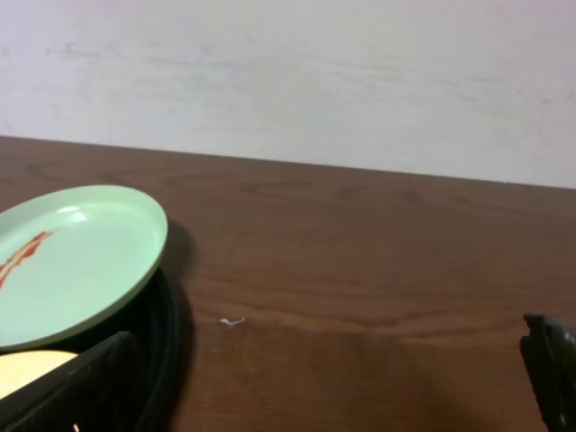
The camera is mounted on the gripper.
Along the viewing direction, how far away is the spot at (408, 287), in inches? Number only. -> 14.5
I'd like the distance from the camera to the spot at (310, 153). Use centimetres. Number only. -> 61.4
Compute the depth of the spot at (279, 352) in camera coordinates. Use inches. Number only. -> 12.0
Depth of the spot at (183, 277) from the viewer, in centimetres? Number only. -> 38.2
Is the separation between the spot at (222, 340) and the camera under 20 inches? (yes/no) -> yes
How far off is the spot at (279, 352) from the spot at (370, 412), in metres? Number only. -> 0.082
